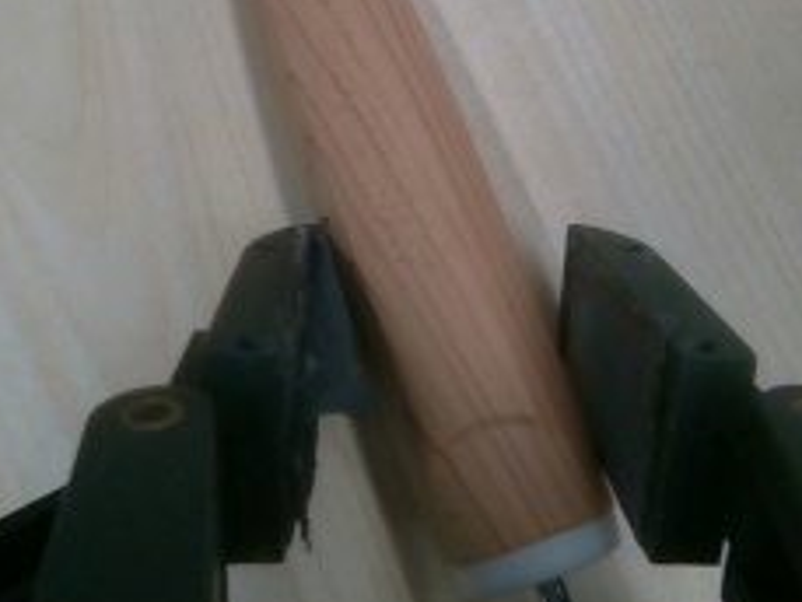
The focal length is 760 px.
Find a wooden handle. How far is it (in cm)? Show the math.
Pixel: (401, 187)
Endpoints: (316, 201), (470, 145)
Size in pixels = sqrt((470 - 316)^2 + (201 - 145)^2) = 164 px
Actual size: about 2.1 cm
Depth = focal length * actual size / size in pixels = 760 * 2.1 / 164 = 9.7 cm
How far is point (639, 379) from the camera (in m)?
0.07
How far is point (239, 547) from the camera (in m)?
0.07
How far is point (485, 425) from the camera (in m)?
0.08
